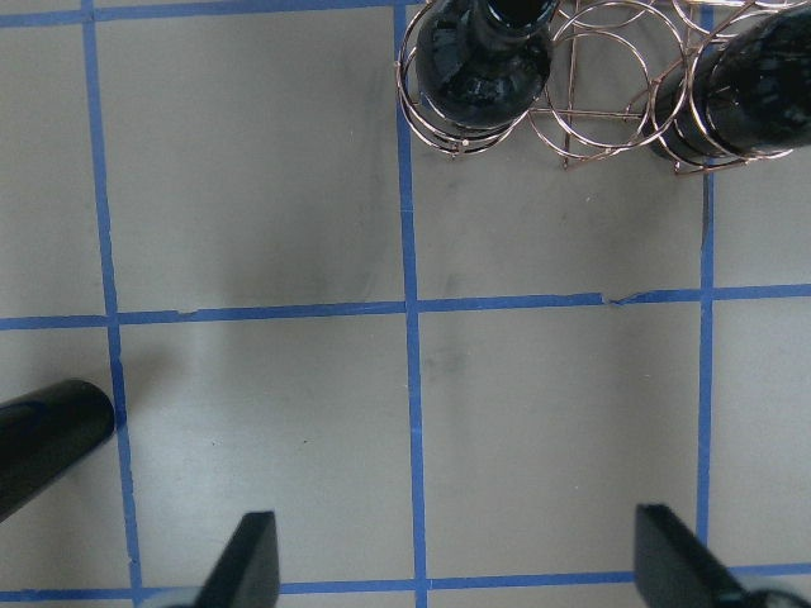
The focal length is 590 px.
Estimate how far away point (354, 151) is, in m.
0.462
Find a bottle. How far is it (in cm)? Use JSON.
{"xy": [483, 50], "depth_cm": 26.2}
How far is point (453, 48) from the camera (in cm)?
28.6
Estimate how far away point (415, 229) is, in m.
0.468
